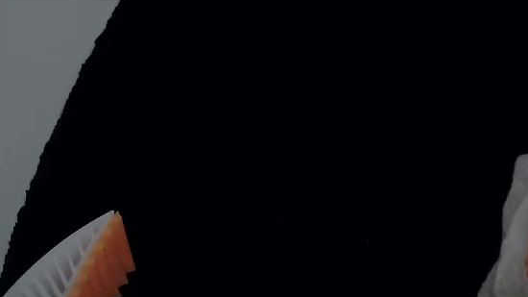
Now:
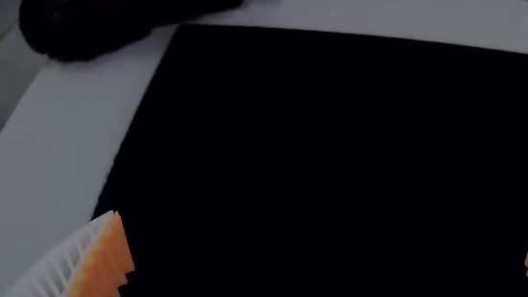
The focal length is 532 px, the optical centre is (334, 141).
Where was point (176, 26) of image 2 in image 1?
out of view
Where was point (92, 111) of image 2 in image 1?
out of view
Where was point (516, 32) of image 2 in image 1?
out of view
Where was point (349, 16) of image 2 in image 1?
out of view
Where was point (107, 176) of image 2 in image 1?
out of view
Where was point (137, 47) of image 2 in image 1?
out of view
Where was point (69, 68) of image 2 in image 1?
out of view
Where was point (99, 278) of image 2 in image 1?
on the gripper
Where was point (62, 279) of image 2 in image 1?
on the gripper
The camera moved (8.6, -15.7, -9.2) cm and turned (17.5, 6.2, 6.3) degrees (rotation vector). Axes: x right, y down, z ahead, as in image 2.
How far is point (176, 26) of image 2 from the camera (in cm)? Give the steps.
Same point in image 1: out of view, so can't triangulate
Depth ~ 82.0 cm
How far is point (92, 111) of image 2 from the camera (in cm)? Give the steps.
Same point in image 1: out of view, so can't triangulate
Depth ~ 63.3 cm
